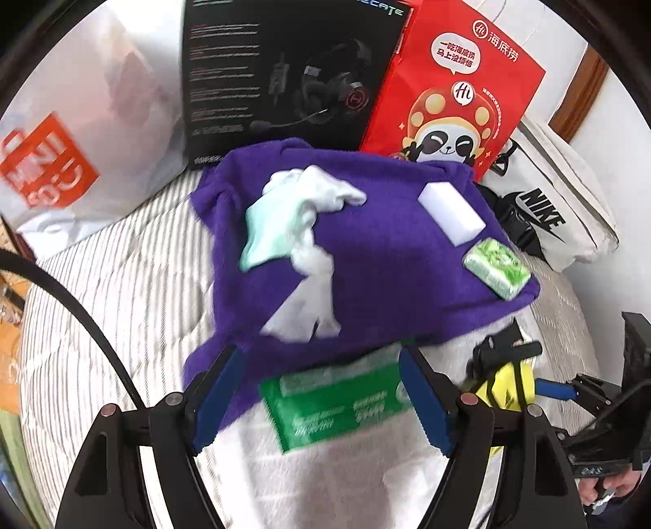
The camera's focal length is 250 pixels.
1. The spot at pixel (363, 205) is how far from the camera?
Roughly 26.3 centimetres
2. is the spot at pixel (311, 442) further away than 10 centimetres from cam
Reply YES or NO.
YES
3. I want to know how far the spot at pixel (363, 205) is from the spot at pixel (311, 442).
Roughly 23.2 centimetres
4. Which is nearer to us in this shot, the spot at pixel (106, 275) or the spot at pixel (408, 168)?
The spot at pixel (106, 275)
